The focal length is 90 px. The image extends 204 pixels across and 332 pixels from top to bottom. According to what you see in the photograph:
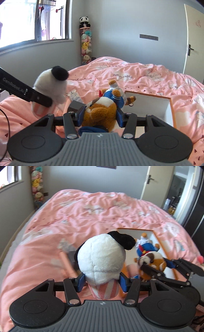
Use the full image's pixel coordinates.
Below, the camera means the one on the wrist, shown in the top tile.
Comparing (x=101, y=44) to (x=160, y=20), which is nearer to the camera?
(x=160, y=20)

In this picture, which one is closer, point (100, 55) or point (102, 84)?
point (102, 84)

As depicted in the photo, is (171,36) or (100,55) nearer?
(171,36)

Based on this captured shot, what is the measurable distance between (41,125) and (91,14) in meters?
2.746

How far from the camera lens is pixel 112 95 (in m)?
0.148

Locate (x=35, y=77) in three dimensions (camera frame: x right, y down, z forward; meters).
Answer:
(-1.097, -0.132, 1.346)

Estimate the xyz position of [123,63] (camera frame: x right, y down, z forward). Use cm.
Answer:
(31.0, -30.1, 124.9)

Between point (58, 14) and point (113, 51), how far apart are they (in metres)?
2.042

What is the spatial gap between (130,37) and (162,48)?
2.520 ft

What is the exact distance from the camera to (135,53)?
200.4cm

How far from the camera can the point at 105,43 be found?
221.2 cm

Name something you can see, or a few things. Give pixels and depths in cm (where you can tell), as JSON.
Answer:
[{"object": "panda", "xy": [51, 84], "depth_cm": 16.0}, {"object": "door", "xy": [195, 38]}, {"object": "dark box", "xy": [75, 106], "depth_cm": 39.0}, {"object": "blue sailor suit", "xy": [120, 102], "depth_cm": 14.7}, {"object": "open orange box", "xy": [171, 106], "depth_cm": 28.9}, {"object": "white packet", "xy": [74, 95], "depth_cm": 47.2}]

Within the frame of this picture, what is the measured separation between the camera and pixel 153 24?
5.188ft

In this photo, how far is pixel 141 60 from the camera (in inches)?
79.34

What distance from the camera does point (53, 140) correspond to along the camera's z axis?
0.048m

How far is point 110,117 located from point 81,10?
9.030 ft

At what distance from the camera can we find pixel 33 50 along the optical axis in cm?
119.1

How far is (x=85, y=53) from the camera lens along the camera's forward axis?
233.1 cm
